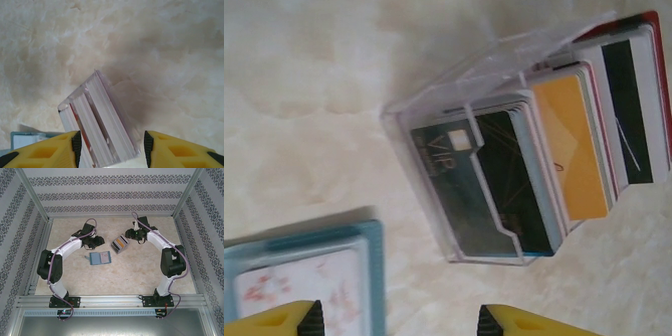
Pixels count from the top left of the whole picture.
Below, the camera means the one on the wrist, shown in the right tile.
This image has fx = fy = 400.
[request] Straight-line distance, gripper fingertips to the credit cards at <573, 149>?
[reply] 14.7 cm
